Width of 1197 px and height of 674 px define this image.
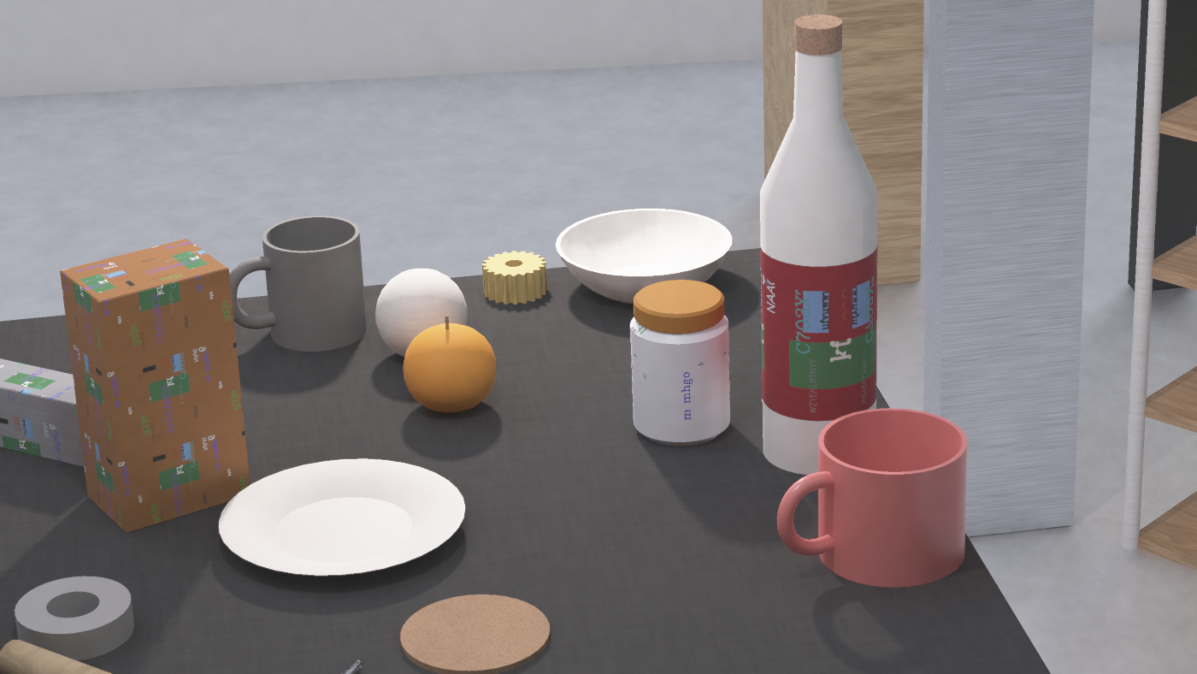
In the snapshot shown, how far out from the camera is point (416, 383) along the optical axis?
1920 millimetres

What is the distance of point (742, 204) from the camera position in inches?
179.52

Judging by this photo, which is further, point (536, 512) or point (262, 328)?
point (262, 328)

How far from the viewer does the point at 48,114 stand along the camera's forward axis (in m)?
5.087

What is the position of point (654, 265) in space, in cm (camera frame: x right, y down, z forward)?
(4.4, -5.6, 216.2)

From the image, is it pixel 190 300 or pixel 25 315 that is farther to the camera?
pixel 25 315

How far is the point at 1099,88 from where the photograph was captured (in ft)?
16.452

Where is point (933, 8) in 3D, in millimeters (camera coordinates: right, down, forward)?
(393, -385, 3264)

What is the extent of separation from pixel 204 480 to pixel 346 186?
2.907 metres

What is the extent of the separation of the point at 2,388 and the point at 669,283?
0.460m

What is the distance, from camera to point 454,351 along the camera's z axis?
75.27 inches

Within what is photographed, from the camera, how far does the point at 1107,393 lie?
386.9 centimetres

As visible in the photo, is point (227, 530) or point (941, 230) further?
point (941, 230)

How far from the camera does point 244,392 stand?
198.7cm

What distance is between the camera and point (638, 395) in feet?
6.174

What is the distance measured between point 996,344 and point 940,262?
0.133m

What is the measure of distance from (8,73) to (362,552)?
3595mm
